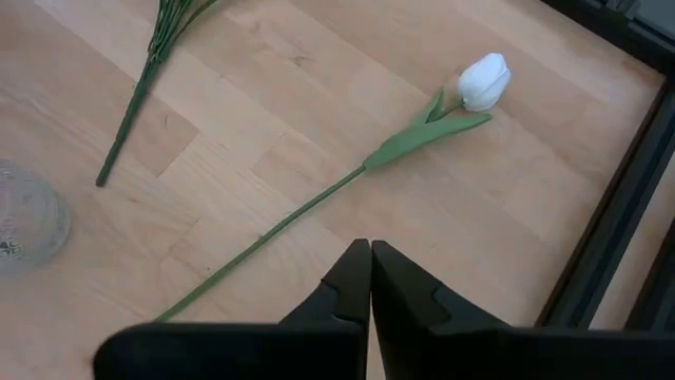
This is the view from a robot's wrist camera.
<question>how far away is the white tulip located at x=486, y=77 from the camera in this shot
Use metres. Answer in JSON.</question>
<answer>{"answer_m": 0.259}</answer>
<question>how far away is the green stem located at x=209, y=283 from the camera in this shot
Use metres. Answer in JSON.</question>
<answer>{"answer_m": 0.234}</answer>
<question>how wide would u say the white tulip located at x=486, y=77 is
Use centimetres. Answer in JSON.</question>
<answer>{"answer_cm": 4.1}</answer>
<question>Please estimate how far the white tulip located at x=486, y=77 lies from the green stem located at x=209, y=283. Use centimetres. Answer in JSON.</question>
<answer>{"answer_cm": 25.4}</answer>
